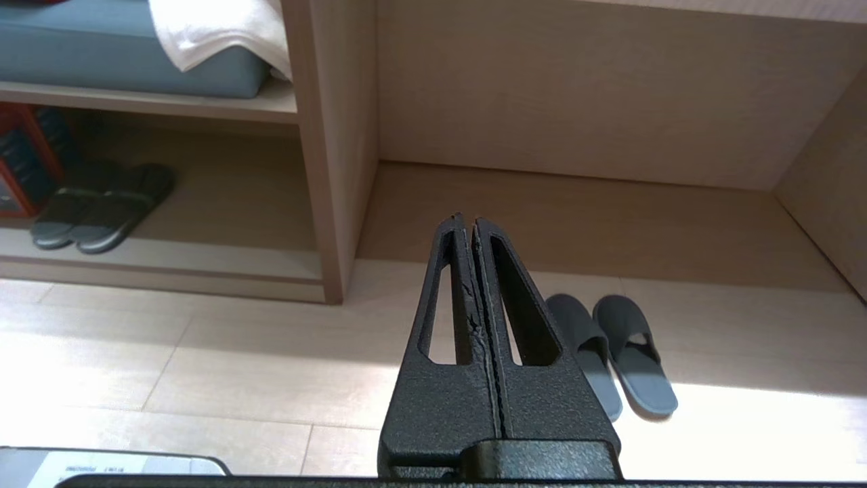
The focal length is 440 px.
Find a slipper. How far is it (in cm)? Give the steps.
Pixel: (585, 337)
Edges: (557, 295), (619, 397)
Size in pixels = √((619 - 557)² + (397 - 295)²) = 119 px
True size ≈ 22.6 cm
Depth = focal length · true size / size in pixels = 440 · 22.6 / 119 = 83.6 cm
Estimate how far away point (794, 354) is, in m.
0.878
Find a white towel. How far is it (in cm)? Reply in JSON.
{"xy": [203, 26], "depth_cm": 56.3}
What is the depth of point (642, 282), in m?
0.997
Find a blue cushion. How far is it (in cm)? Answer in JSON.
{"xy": [79, 43], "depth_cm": 58.3}
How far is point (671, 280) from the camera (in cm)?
100.5
